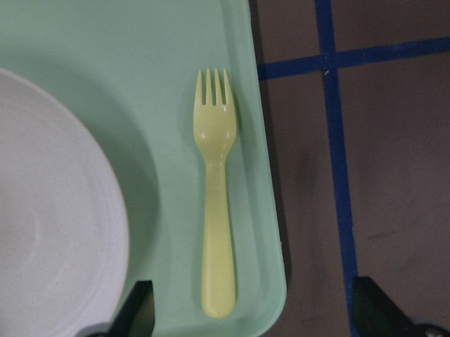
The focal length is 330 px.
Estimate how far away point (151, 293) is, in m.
0.143
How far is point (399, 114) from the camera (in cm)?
21.1
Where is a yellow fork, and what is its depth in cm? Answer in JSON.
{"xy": [216, 210], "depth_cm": 20.9}
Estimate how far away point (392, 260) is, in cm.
22.2
